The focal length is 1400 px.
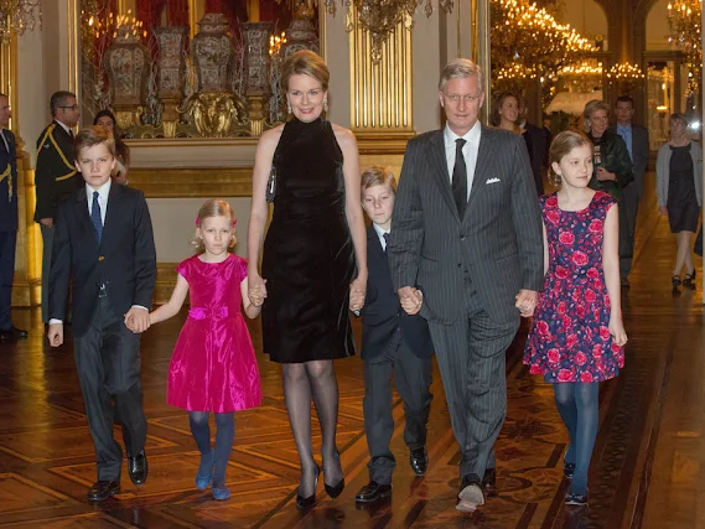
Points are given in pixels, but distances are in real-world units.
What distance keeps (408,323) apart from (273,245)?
66 cm

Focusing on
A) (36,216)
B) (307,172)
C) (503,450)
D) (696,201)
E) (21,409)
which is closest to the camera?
(307,172)

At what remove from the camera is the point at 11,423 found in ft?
22.7

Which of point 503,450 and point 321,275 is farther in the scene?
point 503,450

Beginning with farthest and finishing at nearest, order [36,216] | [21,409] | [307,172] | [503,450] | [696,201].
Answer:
[696,201] > [36,216] > [21,409] > [503,450] > [307,172]

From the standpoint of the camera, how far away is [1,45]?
12.1 meters

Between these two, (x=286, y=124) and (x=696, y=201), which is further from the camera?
(x=696, y=201)

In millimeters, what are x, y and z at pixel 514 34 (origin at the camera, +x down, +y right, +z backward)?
(-4188, 2949, -25465)

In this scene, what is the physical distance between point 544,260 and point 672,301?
6750 millimetres

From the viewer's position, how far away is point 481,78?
5.03m

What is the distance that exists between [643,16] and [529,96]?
12.8 feet

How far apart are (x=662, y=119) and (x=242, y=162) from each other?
96.5 feet

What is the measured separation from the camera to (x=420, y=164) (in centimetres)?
509

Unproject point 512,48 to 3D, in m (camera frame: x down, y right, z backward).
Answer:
(-4.01, 2.98, -26.09)

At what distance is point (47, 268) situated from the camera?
10.4 metres

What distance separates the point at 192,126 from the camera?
1305 centimetres

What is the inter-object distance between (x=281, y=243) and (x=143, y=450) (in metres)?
1.09

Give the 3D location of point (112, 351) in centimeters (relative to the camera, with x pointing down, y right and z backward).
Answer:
(33, -93, -540)

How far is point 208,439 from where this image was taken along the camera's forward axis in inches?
215

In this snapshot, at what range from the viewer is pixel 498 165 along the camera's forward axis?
4992 mm

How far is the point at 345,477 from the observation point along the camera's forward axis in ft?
18.6

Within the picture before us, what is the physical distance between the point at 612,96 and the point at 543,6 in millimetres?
10654

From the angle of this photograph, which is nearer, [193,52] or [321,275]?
[321,275]
